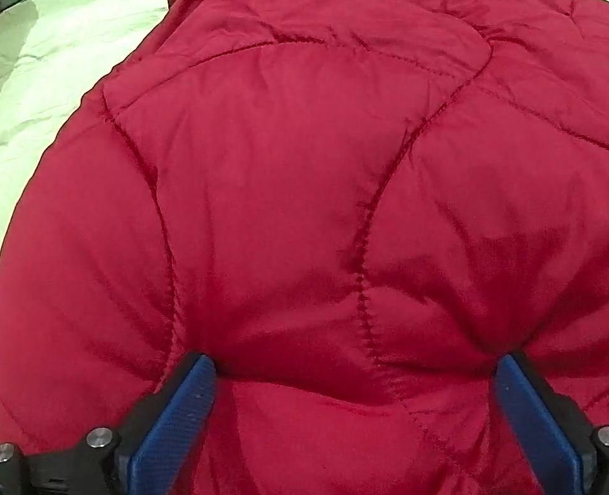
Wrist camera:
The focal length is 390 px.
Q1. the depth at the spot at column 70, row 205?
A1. 4 in.

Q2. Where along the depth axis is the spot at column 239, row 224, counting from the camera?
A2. 4 in.

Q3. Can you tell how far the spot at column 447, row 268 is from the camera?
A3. 4 in.

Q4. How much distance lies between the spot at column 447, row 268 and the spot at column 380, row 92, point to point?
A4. 2 in.

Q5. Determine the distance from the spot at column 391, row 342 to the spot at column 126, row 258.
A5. 3 in.

